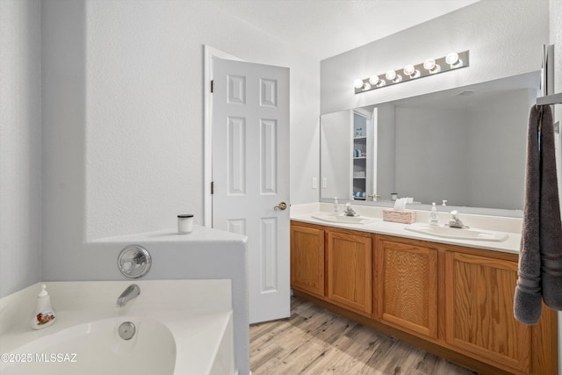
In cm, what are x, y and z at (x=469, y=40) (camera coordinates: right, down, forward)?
(145, -113, 215)

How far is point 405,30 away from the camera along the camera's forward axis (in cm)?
250

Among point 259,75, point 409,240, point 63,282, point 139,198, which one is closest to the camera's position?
point 63,282

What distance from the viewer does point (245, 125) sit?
2.25 m

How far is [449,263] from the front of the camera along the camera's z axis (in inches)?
69.0

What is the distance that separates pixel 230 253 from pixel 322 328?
4.46 feet

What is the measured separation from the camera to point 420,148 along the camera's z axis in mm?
2410

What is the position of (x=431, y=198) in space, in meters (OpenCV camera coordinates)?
(1.26, 0.09, 2.34)

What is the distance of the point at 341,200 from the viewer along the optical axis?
9.85 feet

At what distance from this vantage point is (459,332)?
67.7 inches

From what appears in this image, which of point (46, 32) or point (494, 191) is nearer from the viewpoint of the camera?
point (46, 32)

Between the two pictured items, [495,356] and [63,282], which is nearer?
[63,282]

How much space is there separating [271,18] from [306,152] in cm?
131

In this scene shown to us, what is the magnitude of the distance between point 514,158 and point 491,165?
0.14 m

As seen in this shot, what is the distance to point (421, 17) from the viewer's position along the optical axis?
7.54 feet

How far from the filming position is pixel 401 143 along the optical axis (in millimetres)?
2525

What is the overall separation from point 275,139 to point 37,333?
1842 mm

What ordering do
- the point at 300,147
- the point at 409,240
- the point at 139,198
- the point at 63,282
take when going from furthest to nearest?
1. the point at 300,147
2. the point at 409,240
3. the point at 139,198
4. the point at 63,282

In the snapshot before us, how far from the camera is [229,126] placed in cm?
220

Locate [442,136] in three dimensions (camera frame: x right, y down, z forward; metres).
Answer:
(1.32, -0.42, 2.28)

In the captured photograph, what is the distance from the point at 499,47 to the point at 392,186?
1270mm

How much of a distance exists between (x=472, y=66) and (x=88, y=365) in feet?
9.73
